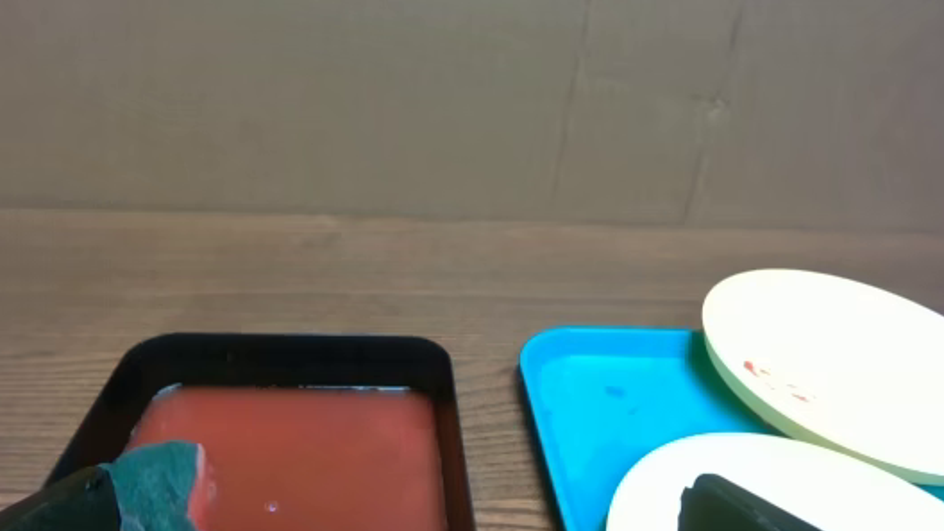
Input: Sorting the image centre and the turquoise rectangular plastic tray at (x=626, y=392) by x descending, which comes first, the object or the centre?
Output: the object
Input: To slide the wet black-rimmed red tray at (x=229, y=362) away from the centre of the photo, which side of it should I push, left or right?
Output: right
